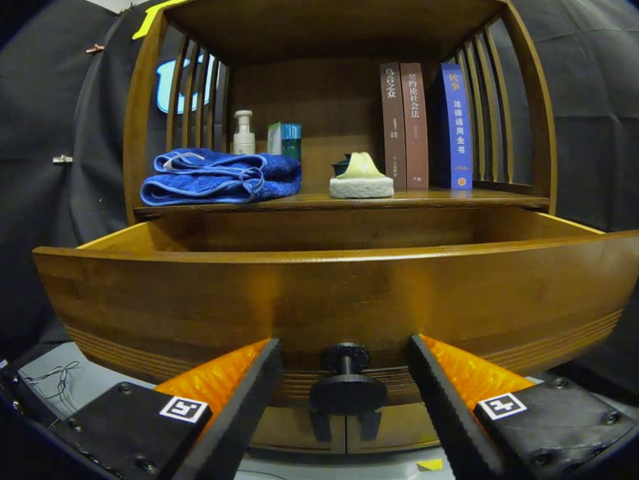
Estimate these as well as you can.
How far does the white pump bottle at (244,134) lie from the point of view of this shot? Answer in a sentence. I'd estimate 0.488 metres.
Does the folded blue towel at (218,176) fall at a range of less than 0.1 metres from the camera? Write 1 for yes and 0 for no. 0
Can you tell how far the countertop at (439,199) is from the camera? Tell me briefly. 0.270 metres.
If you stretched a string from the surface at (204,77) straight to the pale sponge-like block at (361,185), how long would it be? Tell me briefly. ~0.424 metres
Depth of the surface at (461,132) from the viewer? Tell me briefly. Looks like 0.393 metres.
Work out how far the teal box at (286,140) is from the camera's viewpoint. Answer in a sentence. The depth is 0.490 metres.
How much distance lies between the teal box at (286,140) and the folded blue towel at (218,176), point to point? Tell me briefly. Around 0.242 metres, point to point.
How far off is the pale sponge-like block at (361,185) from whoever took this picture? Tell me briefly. 0.291 metres, roughly.
